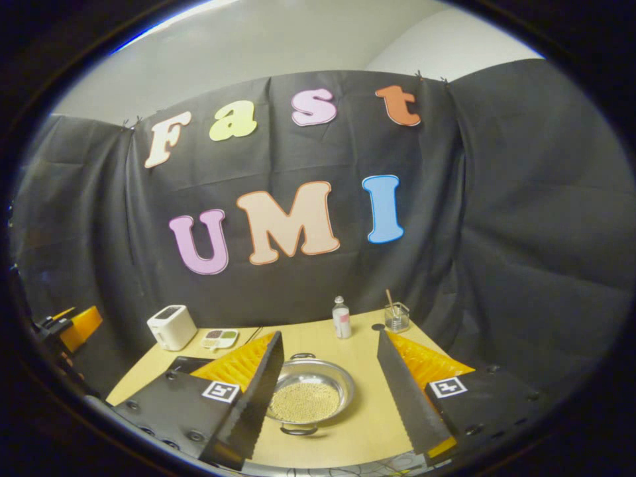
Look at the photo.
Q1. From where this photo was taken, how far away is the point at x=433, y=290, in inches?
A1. 39.1 in

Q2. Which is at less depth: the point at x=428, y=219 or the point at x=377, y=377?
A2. the point at x=377, y=377

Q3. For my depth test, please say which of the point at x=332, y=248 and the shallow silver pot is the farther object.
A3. the point at x=332, y=248

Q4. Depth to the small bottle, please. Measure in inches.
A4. 28.3 in

